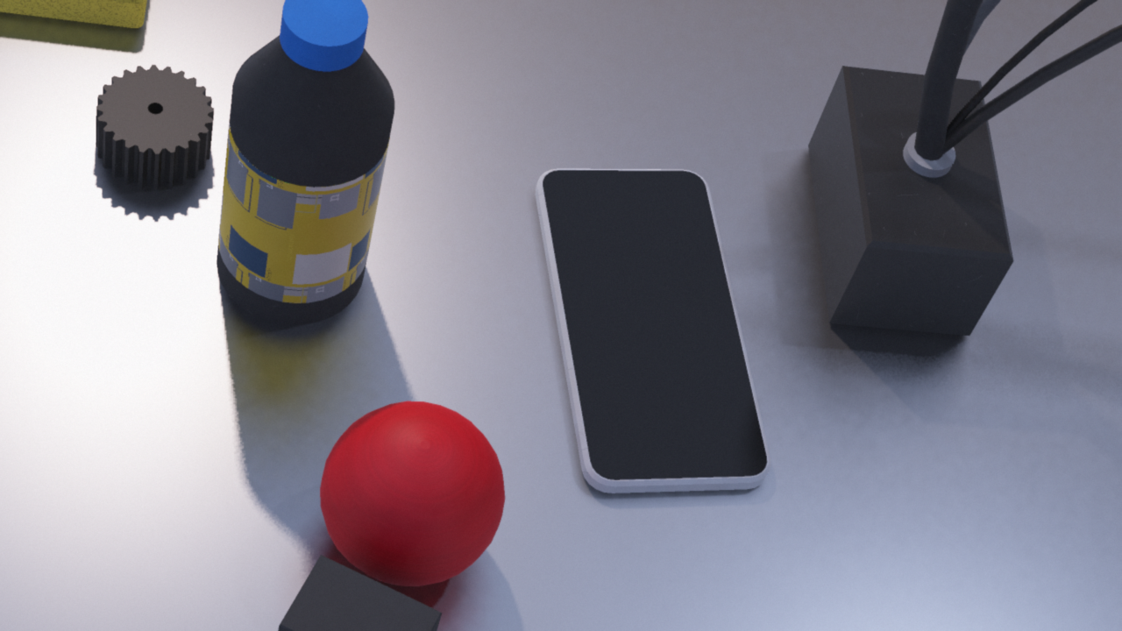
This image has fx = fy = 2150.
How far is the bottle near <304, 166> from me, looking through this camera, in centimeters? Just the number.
77.3

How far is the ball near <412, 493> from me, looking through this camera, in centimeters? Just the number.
74.6

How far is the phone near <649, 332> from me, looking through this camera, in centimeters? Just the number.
87.2

